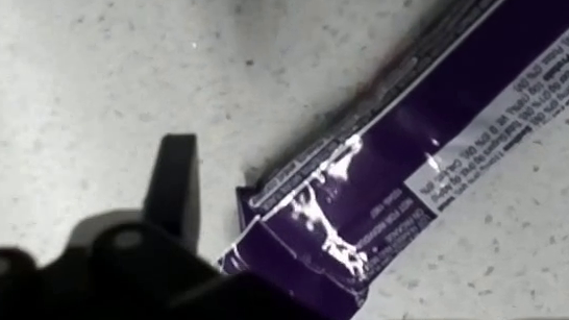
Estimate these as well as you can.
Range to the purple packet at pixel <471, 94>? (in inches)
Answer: ~7.4 inches
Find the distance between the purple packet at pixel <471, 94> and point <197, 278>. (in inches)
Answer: ~4.2 inches
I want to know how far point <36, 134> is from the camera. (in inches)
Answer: ~8.1 inches
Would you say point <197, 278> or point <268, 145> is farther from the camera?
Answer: point <268, 145>
